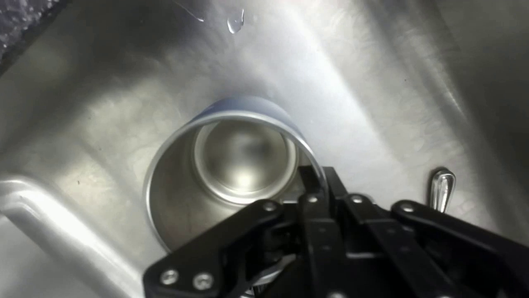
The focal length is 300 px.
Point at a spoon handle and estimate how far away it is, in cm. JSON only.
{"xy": [442, 190], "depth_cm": 29.9}
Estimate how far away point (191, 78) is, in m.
0.27
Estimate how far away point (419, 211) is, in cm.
11.8
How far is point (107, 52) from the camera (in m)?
0.26
